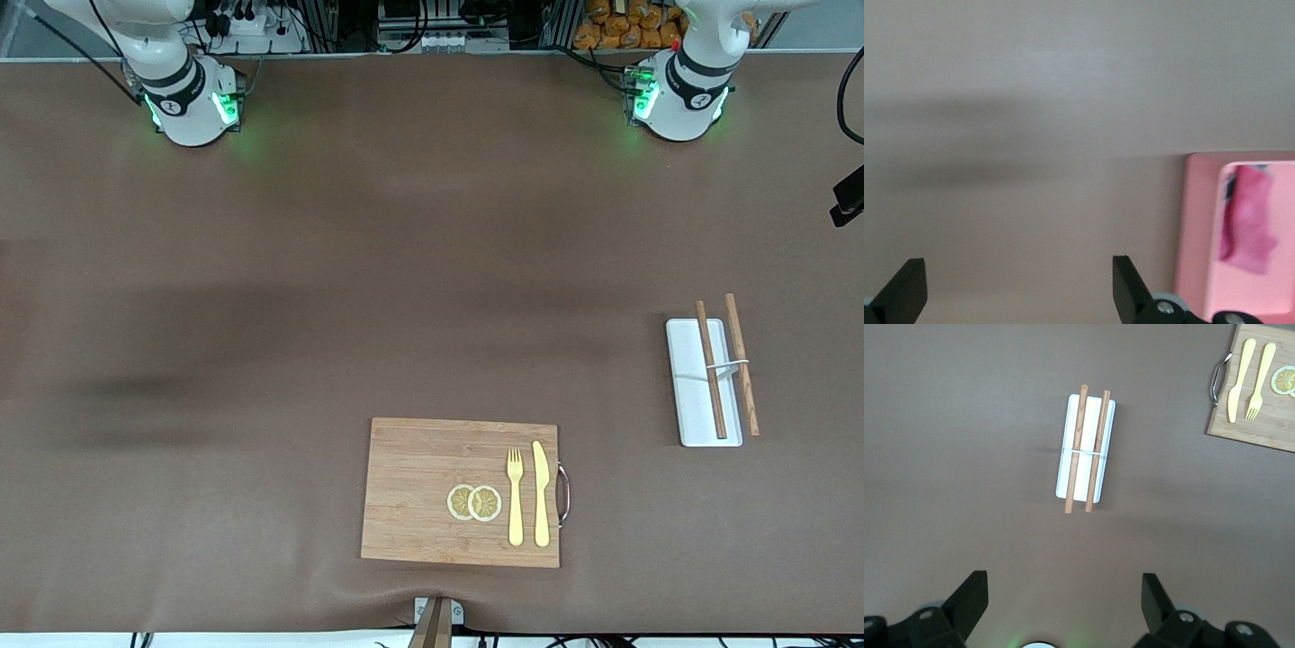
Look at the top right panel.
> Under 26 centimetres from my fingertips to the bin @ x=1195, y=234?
no
